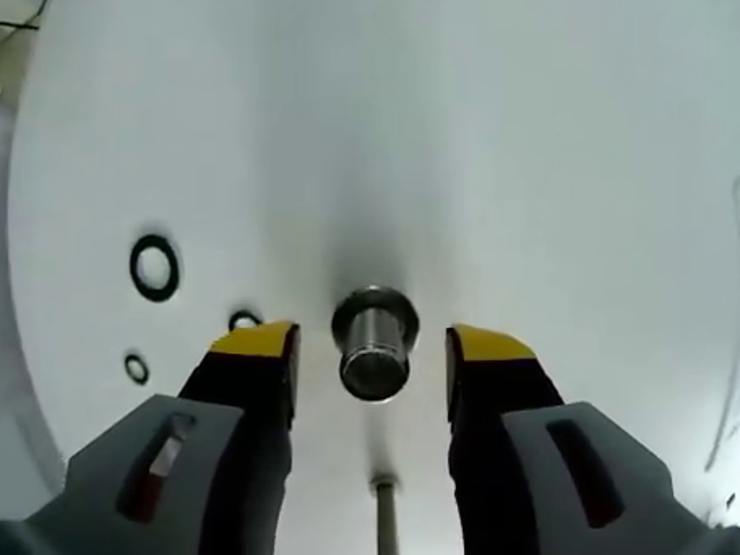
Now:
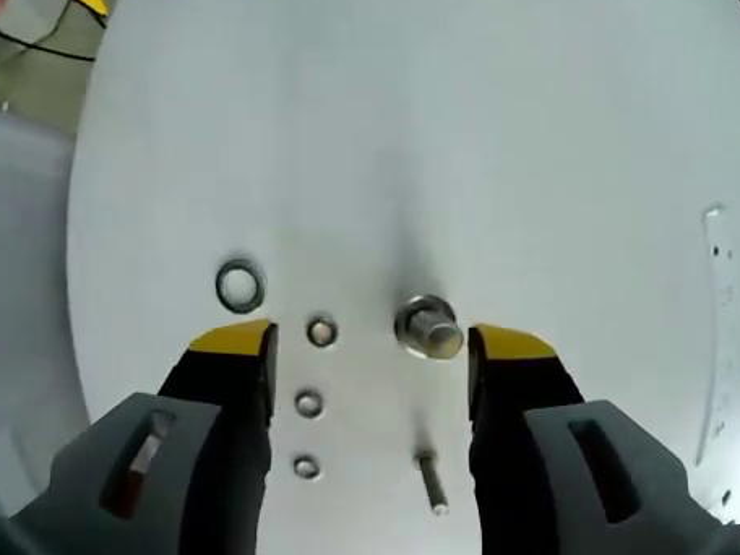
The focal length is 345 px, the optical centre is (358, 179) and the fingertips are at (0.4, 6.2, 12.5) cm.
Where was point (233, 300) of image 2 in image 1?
[149, 282]
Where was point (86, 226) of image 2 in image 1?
[25, 205]
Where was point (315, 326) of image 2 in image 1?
[240, 320]
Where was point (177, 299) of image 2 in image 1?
[110, 281]
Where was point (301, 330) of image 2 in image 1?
[227, 324]
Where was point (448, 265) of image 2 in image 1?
[426, 249]
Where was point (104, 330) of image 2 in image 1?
[49, 319]
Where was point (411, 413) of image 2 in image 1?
[366, 433]
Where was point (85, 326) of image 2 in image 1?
[30, 314]
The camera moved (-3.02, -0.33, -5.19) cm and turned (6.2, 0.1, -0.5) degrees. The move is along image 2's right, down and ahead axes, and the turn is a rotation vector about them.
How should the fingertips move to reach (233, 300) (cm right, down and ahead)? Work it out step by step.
In image 1: (149, 282)
Lens distortion: too large to triangulate
Depth by eye ≈ 20.0 cm
Right of the camera ≈ -8.0 cm
Down from the camera ≈ 7.7 cm
From the fingertips = (right, down, depth) − fingertips = (-8.0, 7.7, 20.0) − (0.4, 6.2, 12.5) = (-8.4, 1.5, 7.5) cm
Between the fingers? no
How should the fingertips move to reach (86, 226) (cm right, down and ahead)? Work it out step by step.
In image 1: (25, 205)
Lens distortion: too large to triangulate
Depth by eye ≈ 21.7 cm
Right of the camera ≈ -22.3 cm
Down from the camera ≈ 3.8 cm
From the fingertips = (right, down, depth) − fingertips = (-22.3, 3.8, 21.7) − (0.4, 6.2, 12.5) = (-22.7, -2.4, 9.2) cm
Between the fingers? no
